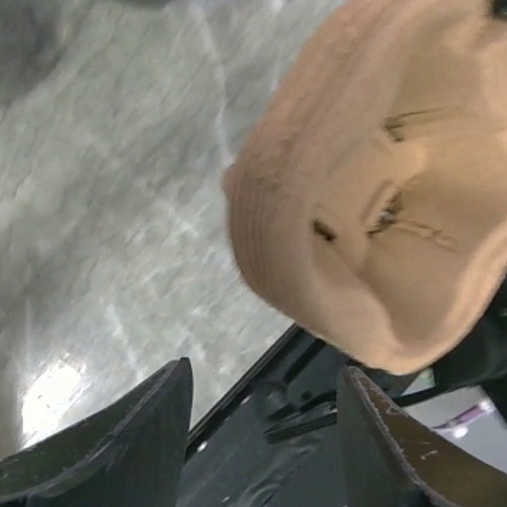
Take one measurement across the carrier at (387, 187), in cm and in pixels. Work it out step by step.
True span ≈ 10.2 cm
Edge pixels: (303, 326), (491, 17)
Span in pixels = √((491 − 303)² + (326 − 17)²) = 362 px
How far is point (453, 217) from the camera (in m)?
0.202
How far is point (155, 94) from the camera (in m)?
0.288
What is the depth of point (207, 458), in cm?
33.9
